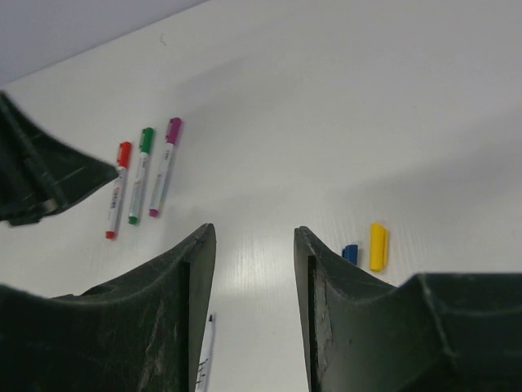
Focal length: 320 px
gap between jaw tips and the longer yellow cap at <377, 246> in mm? Format: JSON Answer: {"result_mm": 166}
